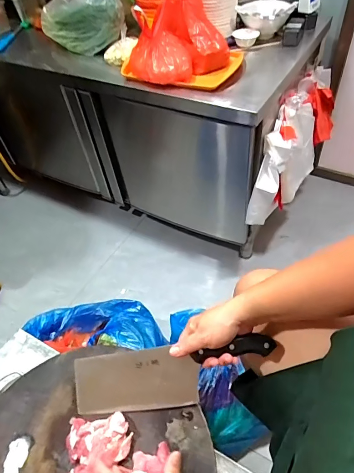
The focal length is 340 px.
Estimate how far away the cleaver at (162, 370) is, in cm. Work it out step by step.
Edges: (74, 374), (276, 347)
True size ≈ 29.0 cm
Apparent size = √((276 - 74)² + (374 - 347)²) = 204 px
Depth = focal length · true size / apparent size = 340 · 29.0 / 204 = 48.3 cm
